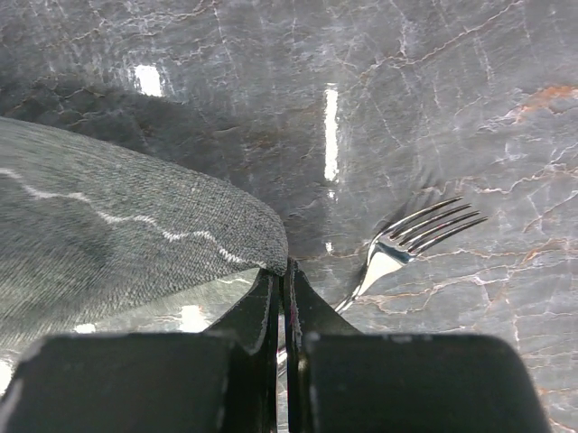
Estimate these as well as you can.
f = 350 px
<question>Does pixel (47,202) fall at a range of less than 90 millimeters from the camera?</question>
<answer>No</answer>
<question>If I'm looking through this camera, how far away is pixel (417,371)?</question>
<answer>Approximately 32 millimeters.</answer>
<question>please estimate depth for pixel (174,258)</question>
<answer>Roughly 197 millimeters.</answer>
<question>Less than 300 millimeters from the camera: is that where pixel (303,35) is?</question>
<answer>Yes</answer>
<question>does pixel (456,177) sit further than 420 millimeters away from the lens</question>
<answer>No</answer>
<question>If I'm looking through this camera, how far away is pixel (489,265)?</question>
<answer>202 millimeters or so.</answer>
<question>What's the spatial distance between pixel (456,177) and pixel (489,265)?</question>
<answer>~62 millimeters</answer>
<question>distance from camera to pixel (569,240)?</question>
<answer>194 millimeters.</answer>
